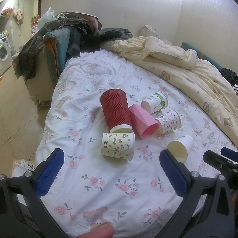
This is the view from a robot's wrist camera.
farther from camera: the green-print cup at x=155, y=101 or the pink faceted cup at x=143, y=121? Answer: The green-print cup is deeper.
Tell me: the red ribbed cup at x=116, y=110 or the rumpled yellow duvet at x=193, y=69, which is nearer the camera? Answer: That would be the red ribbed cup.
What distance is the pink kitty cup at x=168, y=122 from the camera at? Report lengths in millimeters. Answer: That's 304 millimeters.
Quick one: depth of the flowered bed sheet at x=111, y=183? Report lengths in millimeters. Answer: I'd estimate 217 millimeters.
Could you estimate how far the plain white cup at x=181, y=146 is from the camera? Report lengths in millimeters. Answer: Around 242 millimeters.
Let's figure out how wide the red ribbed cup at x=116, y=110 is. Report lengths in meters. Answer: The red ribbed cup at x=116, y=110: about 0.070 meters.
